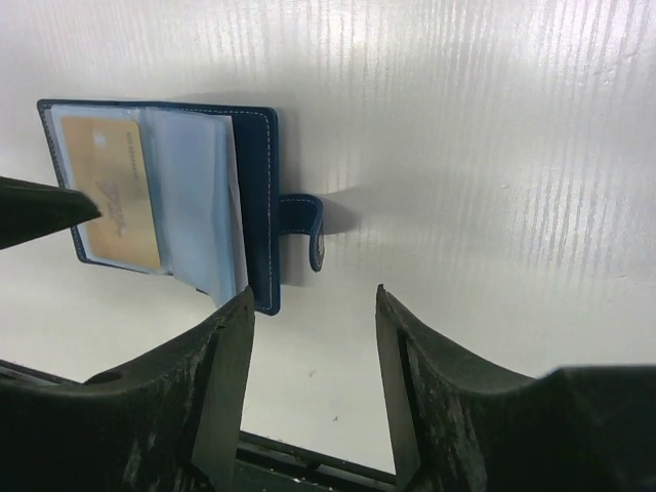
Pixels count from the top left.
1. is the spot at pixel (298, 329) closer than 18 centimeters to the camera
no
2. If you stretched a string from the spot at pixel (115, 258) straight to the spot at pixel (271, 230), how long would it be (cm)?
Straight line: 11.8 centimeters.
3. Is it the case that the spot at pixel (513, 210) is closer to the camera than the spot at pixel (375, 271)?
yes
